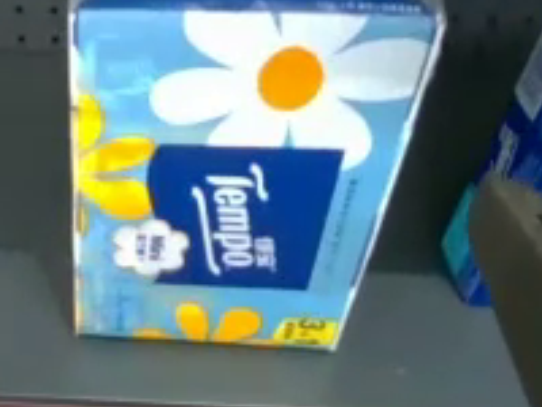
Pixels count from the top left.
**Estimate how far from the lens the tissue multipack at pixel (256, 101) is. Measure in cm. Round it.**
35 cm

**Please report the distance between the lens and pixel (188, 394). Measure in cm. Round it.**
44 cm

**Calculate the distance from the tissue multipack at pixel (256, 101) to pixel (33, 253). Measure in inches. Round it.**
8 in

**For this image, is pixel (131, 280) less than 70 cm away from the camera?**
yep

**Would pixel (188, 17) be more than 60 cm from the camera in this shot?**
nope

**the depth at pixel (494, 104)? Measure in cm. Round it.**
64 cm

